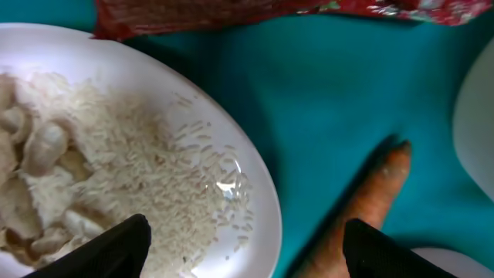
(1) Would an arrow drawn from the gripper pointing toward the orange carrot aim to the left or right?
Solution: right
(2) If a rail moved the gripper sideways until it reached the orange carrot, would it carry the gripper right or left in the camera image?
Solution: right
